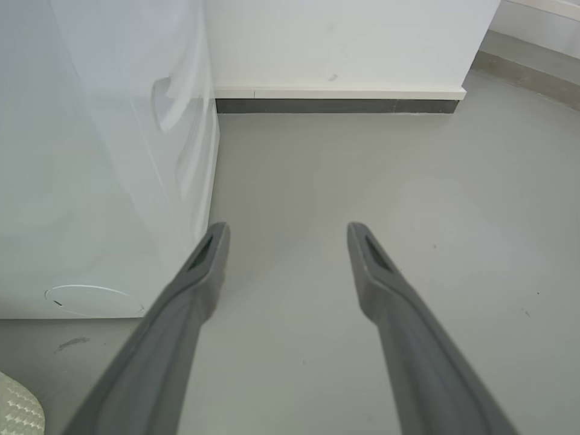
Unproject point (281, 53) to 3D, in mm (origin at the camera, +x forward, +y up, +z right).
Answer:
(738, 410, -22)

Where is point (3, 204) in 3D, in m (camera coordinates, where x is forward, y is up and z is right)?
(0.232, 0.011, -0.235)

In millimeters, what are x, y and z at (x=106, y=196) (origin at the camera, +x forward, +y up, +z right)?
(236, 17, -148)

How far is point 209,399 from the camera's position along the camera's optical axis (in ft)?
1.34

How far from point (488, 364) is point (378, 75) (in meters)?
0.69

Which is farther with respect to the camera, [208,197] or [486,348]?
[208,197]

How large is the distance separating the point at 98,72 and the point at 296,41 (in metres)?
0.64

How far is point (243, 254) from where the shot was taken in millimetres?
561

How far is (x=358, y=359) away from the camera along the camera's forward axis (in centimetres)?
44.9

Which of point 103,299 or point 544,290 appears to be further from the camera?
point 544,290

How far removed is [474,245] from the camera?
0.59 meters

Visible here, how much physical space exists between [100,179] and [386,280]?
22.3cm

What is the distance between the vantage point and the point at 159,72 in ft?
1.02

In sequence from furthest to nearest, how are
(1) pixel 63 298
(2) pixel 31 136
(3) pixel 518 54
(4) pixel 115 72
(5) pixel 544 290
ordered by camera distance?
(3) pixel 518 54
(5) pixel 544 290
(1) pixel 63 298
(4) pixel 115 72
(2) pixel 31 136

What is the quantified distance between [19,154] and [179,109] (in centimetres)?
22.3

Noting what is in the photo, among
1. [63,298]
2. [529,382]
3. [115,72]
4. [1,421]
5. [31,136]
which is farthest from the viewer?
[529,382]

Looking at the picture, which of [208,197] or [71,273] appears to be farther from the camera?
[208,197]

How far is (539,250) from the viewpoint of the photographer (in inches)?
23.36

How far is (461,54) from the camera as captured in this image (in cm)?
75.6

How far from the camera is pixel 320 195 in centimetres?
66.4

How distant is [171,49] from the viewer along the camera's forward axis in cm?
35.9

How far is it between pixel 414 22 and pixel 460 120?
32.7 cm

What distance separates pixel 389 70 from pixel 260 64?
0.34 m
